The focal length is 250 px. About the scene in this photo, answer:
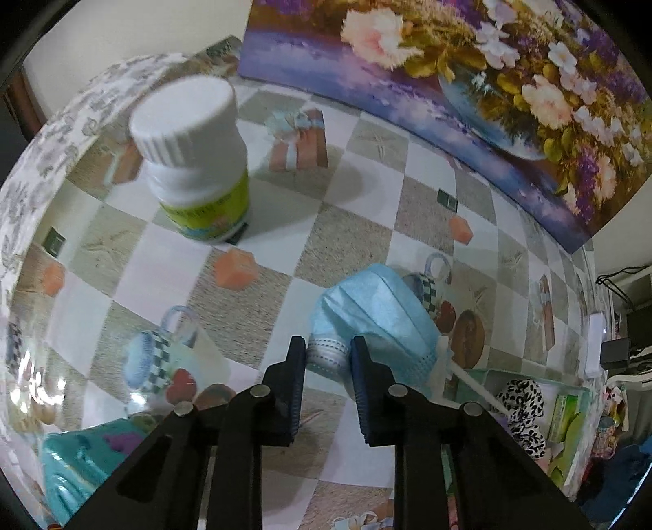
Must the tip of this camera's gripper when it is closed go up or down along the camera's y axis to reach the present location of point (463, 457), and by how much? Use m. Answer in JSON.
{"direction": "down", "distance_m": 0.020}

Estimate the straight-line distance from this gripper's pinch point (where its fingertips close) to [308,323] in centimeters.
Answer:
3.7

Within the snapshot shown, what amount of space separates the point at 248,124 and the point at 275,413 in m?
0.247

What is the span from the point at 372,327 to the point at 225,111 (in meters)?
0.127

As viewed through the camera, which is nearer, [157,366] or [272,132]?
[157,366]

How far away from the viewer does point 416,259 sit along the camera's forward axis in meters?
0.197

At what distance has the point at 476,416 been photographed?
0.064 metres

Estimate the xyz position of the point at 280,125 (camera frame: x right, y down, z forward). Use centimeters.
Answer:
(-4.4, -15.4, 21.2)

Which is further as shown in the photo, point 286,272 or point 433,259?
point 433,259

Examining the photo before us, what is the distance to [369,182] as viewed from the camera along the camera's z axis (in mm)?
210

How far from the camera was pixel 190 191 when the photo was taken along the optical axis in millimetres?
104

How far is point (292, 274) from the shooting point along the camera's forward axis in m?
0.173

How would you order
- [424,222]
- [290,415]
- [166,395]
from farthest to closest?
[424,222] → [166,395] → [290,415]

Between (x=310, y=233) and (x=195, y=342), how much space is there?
0.113 metres

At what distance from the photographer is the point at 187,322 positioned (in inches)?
5.84

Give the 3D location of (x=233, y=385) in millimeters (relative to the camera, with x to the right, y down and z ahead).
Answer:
(-59, 68, 144)

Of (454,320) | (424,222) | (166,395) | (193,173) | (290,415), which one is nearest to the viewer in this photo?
(290,415)

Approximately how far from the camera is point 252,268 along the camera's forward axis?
0.554 feet

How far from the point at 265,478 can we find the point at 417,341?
0.137 metres

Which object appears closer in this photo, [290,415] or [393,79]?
[290,415]

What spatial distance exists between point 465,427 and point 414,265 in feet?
0.489

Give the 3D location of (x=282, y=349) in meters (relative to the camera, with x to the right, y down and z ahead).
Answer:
(-0.028, 0.045, 0.158)

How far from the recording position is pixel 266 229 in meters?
0.179

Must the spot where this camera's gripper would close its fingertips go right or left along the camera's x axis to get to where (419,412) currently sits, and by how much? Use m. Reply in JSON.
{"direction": "right", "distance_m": 0.031}

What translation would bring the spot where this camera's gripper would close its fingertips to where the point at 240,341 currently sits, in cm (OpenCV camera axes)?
(-5.5, 0.5, 2.3)

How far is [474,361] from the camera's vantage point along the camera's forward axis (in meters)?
0.183

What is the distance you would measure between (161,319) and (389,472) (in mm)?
200
